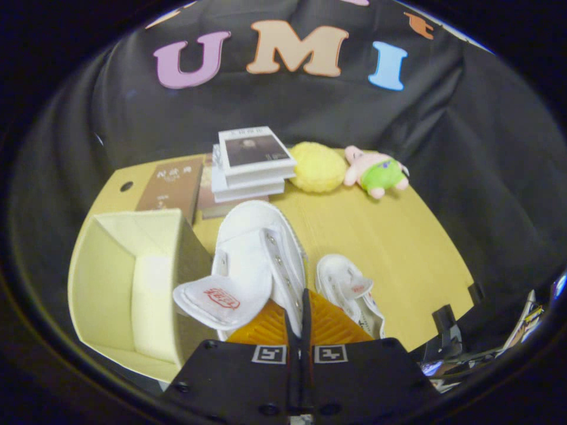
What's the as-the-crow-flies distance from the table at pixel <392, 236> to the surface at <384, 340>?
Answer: About 45.5 cm, straight-line.
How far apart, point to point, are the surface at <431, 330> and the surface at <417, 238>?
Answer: I'd say 29.4 cm.
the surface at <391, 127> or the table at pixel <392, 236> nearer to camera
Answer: The table at pixel <392, 236> is closer.
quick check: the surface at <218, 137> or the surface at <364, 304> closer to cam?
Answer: Closer: the surface at <364, 304>
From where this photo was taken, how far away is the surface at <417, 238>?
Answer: I'd estimate 43.7 cm.
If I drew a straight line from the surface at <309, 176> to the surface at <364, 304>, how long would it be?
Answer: Around 36.7 cm.
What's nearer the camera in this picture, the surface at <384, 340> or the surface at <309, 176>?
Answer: Looks like the surface at <384, 340>.
